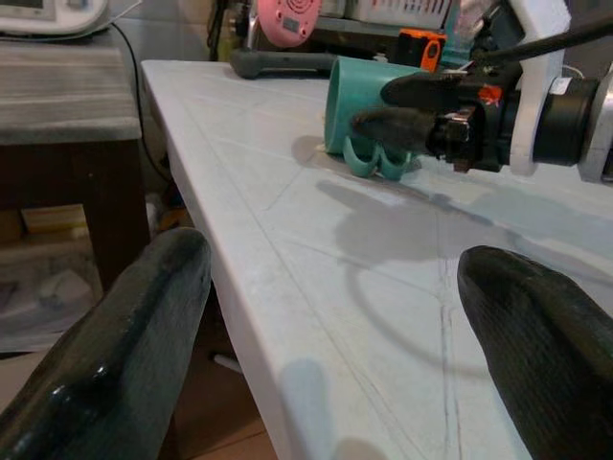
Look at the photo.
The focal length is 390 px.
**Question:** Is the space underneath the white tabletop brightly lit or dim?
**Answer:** Dim

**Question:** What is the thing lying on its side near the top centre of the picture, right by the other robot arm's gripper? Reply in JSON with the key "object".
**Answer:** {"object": "mug"}

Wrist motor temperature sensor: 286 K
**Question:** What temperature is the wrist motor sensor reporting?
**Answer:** 286 K

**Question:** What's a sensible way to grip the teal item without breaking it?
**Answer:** Gently, with light, even pressure

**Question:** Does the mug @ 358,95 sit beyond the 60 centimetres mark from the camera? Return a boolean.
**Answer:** False

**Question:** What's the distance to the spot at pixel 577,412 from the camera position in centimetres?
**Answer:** 6.1

